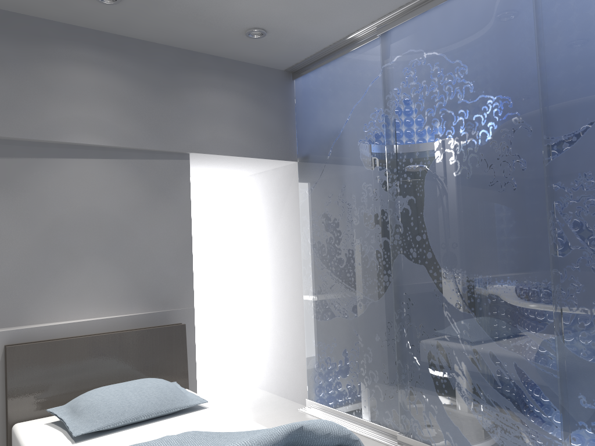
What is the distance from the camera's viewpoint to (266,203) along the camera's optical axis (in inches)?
183

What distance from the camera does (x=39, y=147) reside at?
123 inches

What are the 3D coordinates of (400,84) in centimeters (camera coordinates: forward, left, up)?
(327, -65, 88)

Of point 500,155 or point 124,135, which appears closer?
point 500,155

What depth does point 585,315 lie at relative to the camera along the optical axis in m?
2.33

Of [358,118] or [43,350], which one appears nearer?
[43,350]

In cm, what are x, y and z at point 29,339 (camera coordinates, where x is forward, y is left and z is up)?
(293, 152, -66)

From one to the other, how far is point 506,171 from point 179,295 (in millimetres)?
2252

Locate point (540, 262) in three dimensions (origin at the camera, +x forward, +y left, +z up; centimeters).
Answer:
(253, -119, -19)

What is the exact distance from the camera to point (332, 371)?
3.88m

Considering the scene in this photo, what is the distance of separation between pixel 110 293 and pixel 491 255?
233cm

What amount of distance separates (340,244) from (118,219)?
1557 millimetres

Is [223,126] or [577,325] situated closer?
[577,325]

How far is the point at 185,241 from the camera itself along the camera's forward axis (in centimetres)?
364

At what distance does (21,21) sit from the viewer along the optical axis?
306 cm

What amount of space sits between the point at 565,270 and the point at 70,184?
112 inches

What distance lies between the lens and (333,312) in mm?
3867

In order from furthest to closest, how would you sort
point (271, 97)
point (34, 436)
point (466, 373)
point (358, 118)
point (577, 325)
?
point (271, 97)
point (358, 118)
point (466, 373)
point (34, 436)
point (577, 325)

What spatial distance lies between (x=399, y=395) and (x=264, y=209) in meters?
2.09

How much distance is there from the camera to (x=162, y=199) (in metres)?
3.57

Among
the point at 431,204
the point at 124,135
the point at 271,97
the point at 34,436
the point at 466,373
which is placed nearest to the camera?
the point at 34,436

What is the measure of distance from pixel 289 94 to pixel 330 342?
2022mm

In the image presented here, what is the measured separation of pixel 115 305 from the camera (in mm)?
3335
